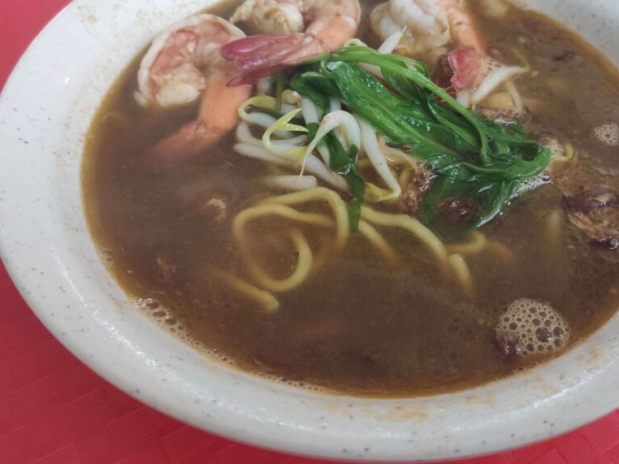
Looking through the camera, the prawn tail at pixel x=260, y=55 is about 25 centimeters away.
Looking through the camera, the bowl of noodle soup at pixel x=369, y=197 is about 23 centimeters away.
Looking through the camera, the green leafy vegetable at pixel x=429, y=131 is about 24 centimeters away.
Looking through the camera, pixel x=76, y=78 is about 24 centimeters away.
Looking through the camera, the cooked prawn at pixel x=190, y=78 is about 25 centimeters away.
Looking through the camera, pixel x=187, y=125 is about 25 centimeters away.
